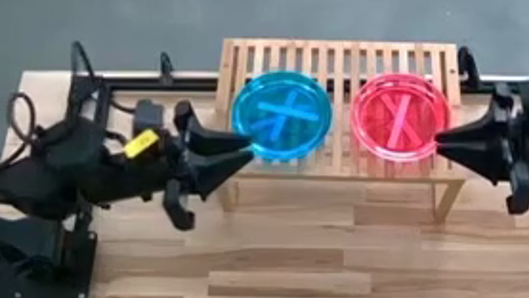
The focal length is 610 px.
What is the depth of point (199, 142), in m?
0.738
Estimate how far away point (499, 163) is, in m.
0.683
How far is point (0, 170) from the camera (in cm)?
72.7
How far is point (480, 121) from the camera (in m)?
0.728
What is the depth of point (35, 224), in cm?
90.1
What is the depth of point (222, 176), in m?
0.717
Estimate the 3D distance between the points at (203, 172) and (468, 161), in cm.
31.1
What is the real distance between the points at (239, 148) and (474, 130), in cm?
28.3
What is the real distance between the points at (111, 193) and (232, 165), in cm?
14.8
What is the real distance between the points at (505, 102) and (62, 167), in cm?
52.4
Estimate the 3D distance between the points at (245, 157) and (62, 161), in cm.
19.8
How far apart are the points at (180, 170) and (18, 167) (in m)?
0.208
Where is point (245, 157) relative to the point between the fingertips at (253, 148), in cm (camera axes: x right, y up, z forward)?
-0.7, -1.2, -1.5
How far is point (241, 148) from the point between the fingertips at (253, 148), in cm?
2.2
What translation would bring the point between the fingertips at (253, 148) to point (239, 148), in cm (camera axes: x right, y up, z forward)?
-1.8, 0.1, 1.5
